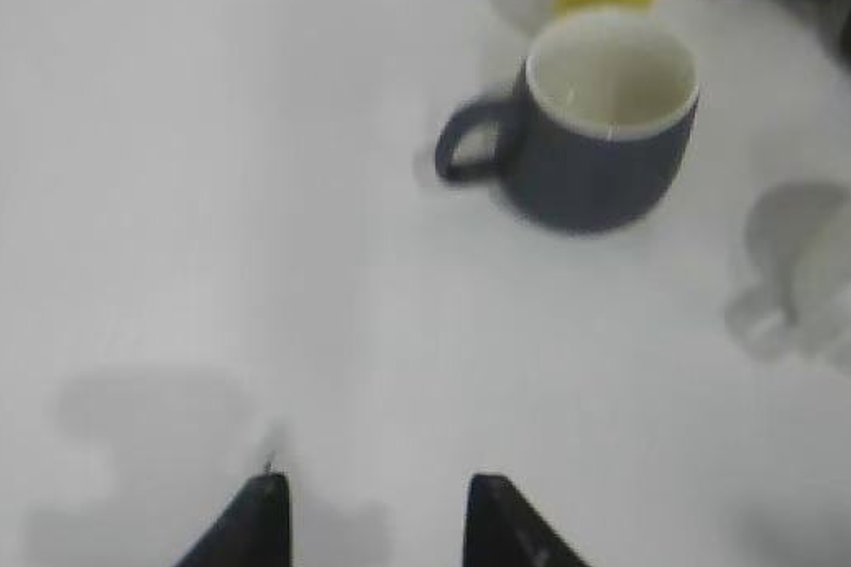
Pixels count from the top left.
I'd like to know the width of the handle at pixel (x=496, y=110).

approximately 3.6 centimetres

